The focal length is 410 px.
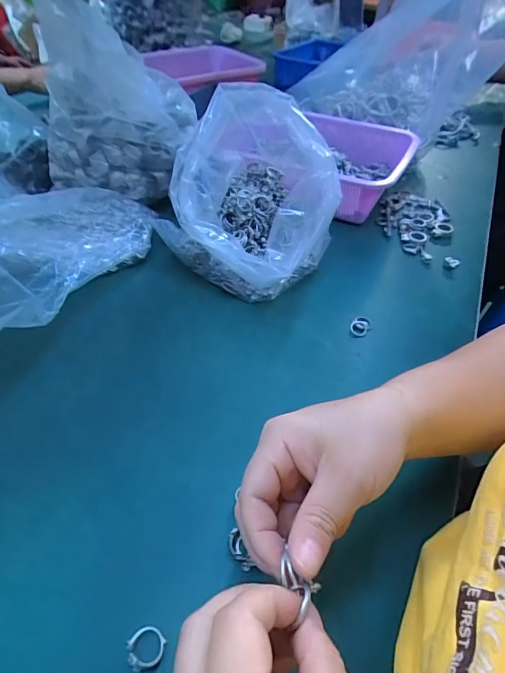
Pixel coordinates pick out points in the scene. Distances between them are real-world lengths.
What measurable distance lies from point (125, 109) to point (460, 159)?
573 mm

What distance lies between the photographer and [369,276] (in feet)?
1.750

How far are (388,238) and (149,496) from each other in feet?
1.508

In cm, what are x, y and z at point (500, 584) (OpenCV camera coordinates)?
(11.4, 11.5, 18.8)

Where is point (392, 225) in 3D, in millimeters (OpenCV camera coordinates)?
(207, -164, 601)

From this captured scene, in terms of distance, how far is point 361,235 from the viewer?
58.7 centimetres

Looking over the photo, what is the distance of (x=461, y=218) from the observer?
1.968 ft

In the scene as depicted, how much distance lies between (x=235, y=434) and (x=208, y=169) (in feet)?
0.953

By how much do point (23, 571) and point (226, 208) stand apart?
0.410 metres

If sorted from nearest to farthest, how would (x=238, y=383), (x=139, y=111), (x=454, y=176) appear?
1. (x=238, y=383)
2. (x=139, y=111)
3. (x=454, y=176)

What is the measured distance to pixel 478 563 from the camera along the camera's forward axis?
0.205 m

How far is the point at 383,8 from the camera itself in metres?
1.036

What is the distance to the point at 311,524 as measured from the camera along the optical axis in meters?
0.199

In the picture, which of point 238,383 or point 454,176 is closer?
point 238,383

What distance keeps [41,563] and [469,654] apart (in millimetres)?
269

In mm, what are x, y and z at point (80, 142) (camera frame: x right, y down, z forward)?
(-225, -254, 533)

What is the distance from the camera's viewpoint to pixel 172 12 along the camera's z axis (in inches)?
41.13

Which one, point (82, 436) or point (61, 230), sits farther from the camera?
point (61, 230)

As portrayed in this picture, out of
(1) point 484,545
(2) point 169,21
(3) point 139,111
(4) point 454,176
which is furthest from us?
(2) point 169,21

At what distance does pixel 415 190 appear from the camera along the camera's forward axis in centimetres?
66.2

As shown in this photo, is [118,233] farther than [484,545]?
Yes

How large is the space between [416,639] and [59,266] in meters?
0.451

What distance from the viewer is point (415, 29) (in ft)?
2.026
